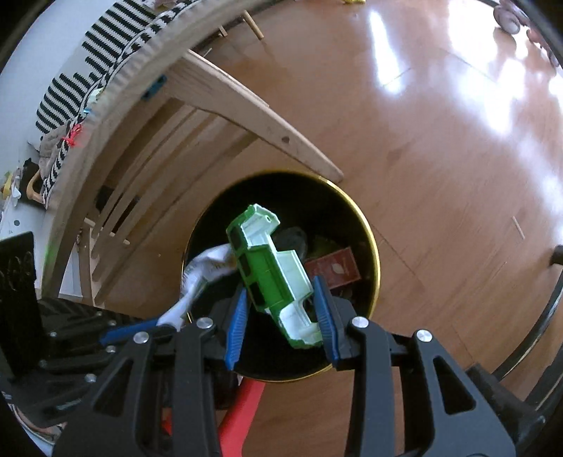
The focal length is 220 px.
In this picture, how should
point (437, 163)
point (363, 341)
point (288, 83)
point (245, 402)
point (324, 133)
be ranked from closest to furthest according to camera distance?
1. point (363, 341)
2. point (245, 402)
3. point (437, 163)
4. point (324, 133)
5. point (288, 83)

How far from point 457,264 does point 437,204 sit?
15.2 cm

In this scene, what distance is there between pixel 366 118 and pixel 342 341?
2.103ft

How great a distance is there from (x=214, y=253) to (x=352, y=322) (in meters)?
0.095

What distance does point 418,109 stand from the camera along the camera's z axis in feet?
1.595

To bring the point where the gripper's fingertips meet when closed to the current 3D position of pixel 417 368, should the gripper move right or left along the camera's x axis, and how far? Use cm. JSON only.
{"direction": "right", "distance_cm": 4.4}

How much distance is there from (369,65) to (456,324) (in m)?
0.870

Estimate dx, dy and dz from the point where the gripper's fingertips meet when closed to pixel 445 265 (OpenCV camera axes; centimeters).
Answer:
(36.8, 4.1, 25.6)

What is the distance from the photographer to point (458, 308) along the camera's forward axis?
1.125 ft

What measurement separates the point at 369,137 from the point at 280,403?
2.474 feet

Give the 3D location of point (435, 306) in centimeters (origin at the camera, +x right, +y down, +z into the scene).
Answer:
(34.2, 16.9, 37.4)

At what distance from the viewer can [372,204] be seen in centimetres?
47.9

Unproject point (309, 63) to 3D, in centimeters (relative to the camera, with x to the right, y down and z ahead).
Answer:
(10.9, -68.1, 67.9)

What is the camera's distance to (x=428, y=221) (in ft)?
1.380

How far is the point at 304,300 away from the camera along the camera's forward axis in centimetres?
9.6

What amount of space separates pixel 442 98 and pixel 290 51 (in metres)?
0.692

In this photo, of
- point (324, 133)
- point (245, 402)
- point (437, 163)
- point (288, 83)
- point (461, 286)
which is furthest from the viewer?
point (288, 83)

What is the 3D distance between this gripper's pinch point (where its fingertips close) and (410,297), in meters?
0.411

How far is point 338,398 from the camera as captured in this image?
0.384m

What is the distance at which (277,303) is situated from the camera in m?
0.092

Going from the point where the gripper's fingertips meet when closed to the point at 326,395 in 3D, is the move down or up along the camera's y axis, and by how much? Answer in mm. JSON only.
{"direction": "down", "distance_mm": 353}

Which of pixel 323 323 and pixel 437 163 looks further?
pixel 437 163

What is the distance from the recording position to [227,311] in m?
0.083

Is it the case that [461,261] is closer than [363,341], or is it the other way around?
[363,341]

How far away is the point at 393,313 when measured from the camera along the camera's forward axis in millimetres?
409

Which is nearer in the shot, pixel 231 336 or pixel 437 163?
pixel 231 336

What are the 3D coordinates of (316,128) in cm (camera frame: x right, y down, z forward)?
(10.1, -30.6, 58.7)
